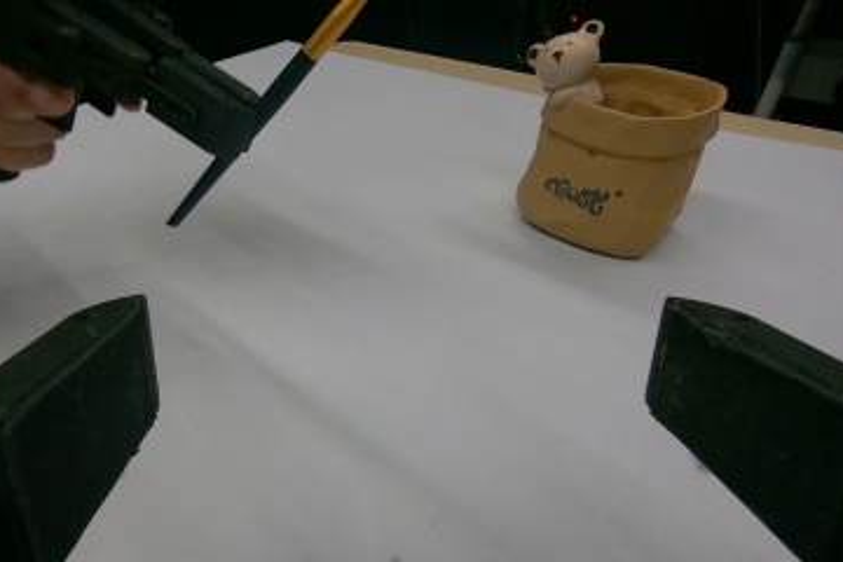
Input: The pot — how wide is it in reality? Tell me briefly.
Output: Close to 7.3 centimeters.
